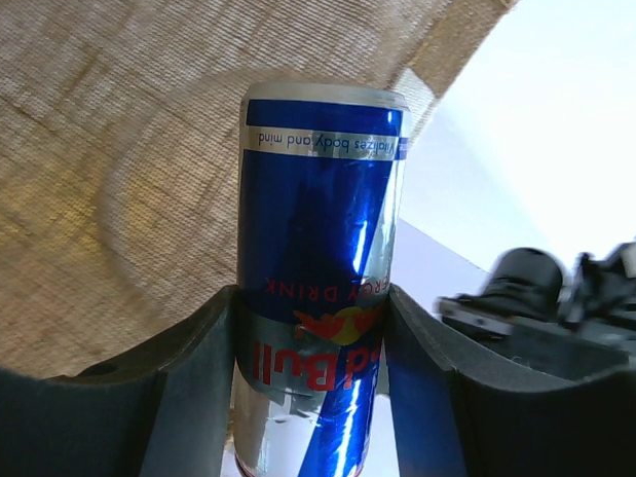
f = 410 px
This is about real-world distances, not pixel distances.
Q1. Based on this photo, what's the distance between pixel (365, 428) and pixel (236, 332)? Round it.
A1. 6cm.

Q2. How much distance separates the camera from pixel (84, 228)? Round it.
A2. 21cm.

Q3. How much farther into the scene does pixel (533, 104) lie than pixel (196, 392)? Round it.
A3. 53cm.

Q4. How much is the distance from pixel (84, 228) to pixel (264, 361)? Round it.
A4. 15cm.

Q5. If I'm looking through this camera, how far away is pixel (236, 332)? Round it.
A5. 13cm.

